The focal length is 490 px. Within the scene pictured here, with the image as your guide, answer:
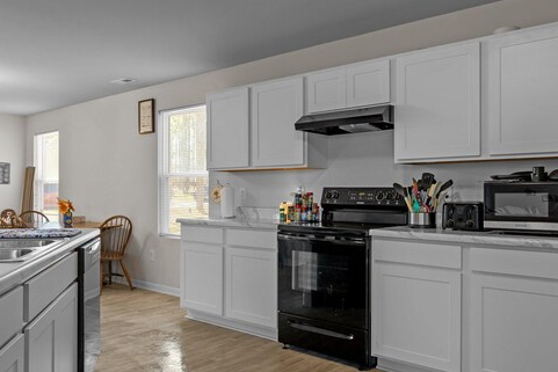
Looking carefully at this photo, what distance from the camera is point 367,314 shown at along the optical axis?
3244mm

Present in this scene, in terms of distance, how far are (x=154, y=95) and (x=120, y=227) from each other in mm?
1726

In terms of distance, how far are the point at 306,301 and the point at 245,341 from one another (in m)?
0.70

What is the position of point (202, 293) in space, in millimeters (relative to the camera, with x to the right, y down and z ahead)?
(-687, 967, 4406)

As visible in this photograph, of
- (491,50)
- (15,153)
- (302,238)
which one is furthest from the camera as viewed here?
(15,153)

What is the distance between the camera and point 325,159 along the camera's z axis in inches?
165

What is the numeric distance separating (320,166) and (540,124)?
1.73m

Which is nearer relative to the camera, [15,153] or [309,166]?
[309,166]

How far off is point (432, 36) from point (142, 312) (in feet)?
11.8

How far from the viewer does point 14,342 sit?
1.62 metres

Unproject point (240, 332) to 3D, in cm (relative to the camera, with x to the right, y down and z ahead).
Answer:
(-32, 123, 415)

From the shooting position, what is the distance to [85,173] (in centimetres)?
693

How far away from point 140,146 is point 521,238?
463 centimetres

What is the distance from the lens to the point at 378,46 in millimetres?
3974

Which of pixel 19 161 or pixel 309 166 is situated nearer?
pixel 309 166

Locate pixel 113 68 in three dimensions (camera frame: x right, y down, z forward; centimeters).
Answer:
(-172, -122, 512)

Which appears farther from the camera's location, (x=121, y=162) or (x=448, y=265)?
(x=121, y=162)

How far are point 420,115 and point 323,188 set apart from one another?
116 cm

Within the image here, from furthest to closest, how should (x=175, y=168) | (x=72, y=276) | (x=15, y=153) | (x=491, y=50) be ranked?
(x=15, y=153) > (x=175, y=168) > (x=491, y=50) > (x=72, y=276)

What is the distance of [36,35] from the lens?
402 centimetres

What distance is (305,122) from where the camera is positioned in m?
3.78

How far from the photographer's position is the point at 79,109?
7024 millimetres

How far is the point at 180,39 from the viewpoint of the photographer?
4.17 m
